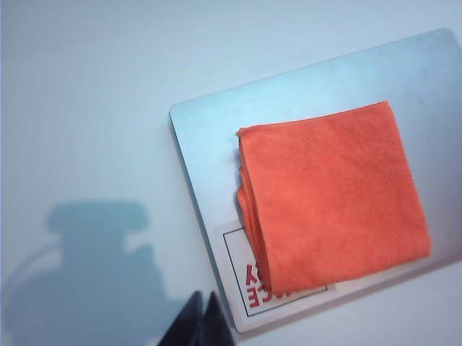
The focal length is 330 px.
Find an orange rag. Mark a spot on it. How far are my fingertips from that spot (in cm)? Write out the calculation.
Where the fingertips would meet: pixel (205, 305), depth ≈ 9.5 cm
Orange rag: pixel (333, 213), depth ≈ 29.4 cm
Ahead = object depth - fingertip depth = 29.4 - 9.5 = 19.9 cm
Right of the fingertips ≈ 9.5 cm
Down from the fingertips ≈ -0.3 cm
Straight-line distance = sqrt(ahead^2 + right^2 + down^2) = sqrt(19.9^2 + 9.5^2 + (-0.3)^2) = 22.1 cm
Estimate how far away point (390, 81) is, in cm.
34.4
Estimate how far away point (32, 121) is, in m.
0.343
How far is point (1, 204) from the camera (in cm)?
32.3
